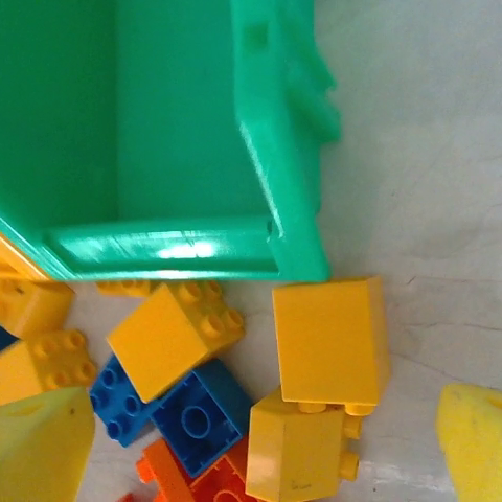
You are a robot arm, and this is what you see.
[request] Would rotating the camera to the right push the green bin at pixel <84, 104> further from the centre of view? Format: JSON
[reply] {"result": "yes"}
[request] With y measured upward from the image's bottom edge, which of the yellow brick at pixel <332, 340> or the blue brick at pixel <201, 417> comes first when sorting by y ascending? Format: JSON
[reply] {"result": "the blue brick"}
[request] If you removed whichever of the yellow brick at pixel <332, 340> or the blue brick at pixel <201, 417> is further left in the image, which would remain? Format: JSON
[reply] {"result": "the yellow brick"}
[request] If you pan a magnifier downward starting at the photo's top edge, which of the blue brick at pixel <201, 417> or the yellow brick at pixel <332, 340> does it pass over first? Format: JSON
[reply] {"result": "the yellow brick"}
[request] Of right or left, which half of the picture contains the yellow brick at pixel <332, 340>? Format: JSON
[reply] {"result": "right"}
